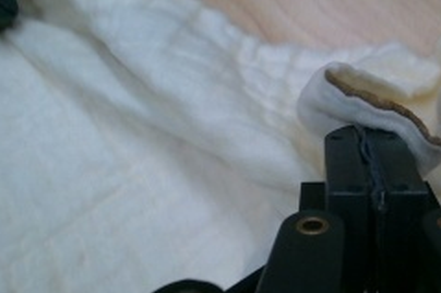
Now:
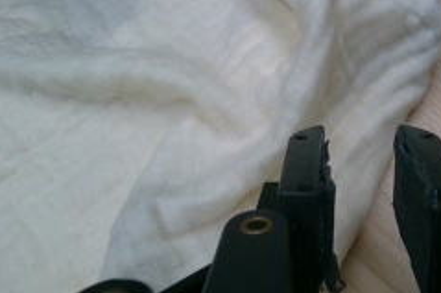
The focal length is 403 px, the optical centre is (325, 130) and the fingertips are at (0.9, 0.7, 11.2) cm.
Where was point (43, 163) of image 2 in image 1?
[144, 182]
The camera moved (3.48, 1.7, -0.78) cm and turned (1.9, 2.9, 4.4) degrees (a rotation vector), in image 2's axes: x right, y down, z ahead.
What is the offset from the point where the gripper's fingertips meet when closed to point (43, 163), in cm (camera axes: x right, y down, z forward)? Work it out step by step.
Same point in image 1: (144, 182)
Lens distortion: small
Corrected for the turn = (144, 182) rotated by (-1.9, -2.9, -4.4) degrees = (123, 212)
Shift in x = 123 - 43 = 80 px
Pixels from centre = 123 - 325 = -202 px
Depth = (focal length * move right - pixels from centre * move ahead) / shift = (403 * 3.48 - (-202) * (-0.78)) / 80 = (1402.44 - 157.56) / 80 = 1244.88 / 80 = 15.6 cm
Right of the camera ~ -11.1 cm
Down from the camera ~ 1.3 cm
Offset = (right, down, depth) - fingertips = (-11.1, 1.3, 15.6) - (0.9, 0.7, 11.2) = (-12.0, 0.6, 4.4) cm
Would the fingertips close on that exact spot? no
